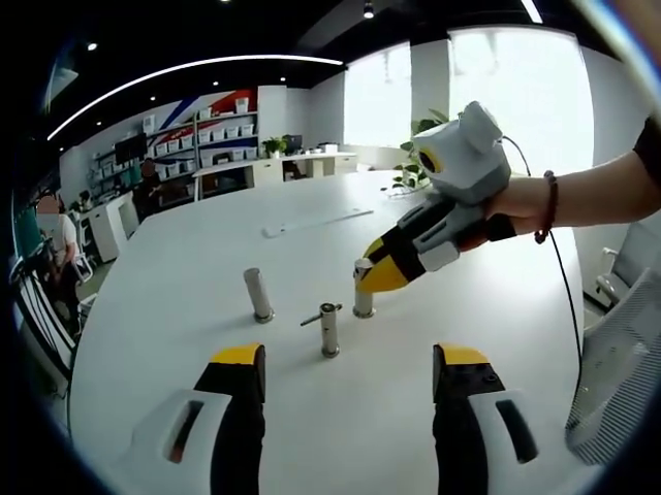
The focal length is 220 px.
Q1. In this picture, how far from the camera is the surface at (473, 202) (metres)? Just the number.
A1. 0.154

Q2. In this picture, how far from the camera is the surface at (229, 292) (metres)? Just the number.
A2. 0.287

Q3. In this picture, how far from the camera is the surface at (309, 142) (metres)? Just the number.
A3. 5.320

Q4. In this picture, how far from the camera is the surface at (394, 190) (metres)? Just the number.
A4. 0.843

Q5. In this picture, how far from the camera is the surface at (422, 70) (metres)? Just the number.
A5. 2.117

